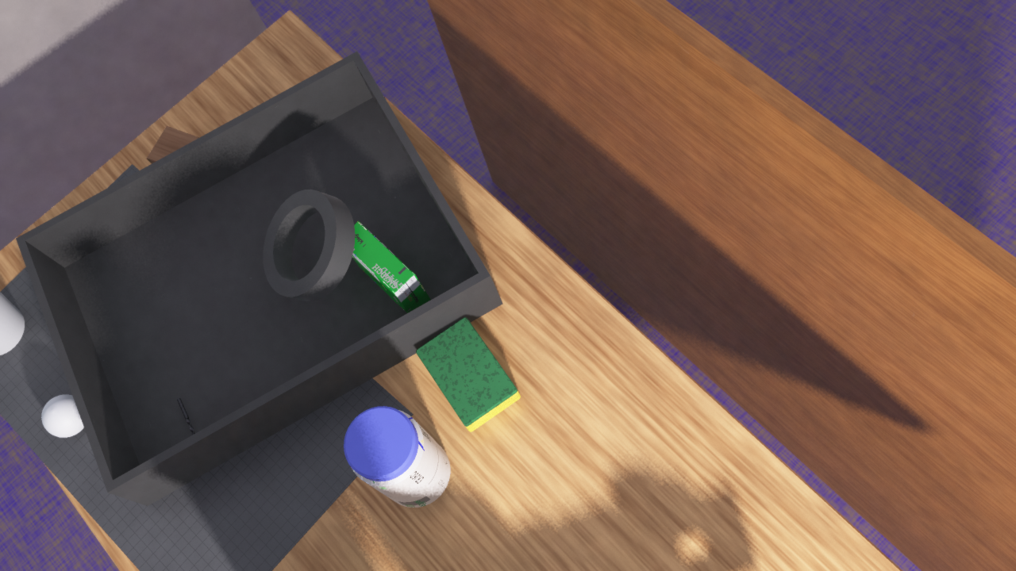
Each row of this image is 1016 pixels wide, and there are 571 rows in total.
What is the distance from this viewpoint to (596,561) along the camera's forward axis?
893 millimetres

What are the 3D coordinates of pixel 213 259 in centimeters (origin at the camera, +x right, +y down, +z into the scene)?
(-31.3, -2.7, 106.4)

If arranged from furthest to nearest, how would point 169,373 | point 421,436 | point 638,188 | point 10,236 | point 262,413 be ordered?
point 10,236
point 638,188
point 169,373
point 262,413
point 421,436

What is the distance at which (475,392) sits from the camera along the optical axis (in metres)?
0.939

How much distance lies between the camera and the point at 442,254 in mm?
1024

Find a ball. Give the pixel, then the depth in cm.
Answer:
(62, 416), 98.2 cm

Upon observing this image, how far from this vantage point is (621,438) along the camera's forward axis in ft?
3.049

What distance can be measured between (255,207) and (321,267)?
18.1 cm

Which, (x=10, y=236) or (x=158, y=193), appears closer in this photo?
(x=158, y=193)

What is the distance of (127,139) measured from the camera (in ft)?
4.717

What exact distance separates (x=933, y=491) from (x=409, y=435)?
71.8cm

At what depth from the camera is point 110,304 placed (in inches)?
41.83

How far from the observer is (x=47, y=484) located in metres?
1.769

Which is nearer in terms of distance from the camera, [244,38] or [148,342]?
[148,342]

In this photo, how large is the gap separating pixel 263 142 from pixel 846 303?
0.634 metres

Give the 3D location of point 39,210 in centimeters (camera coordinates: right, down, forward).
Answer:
(-66.2, -10.6, 141.1)

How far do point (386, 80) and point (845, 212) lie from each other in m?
1.277

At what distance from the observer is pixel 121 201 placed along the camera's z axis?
3.431ft
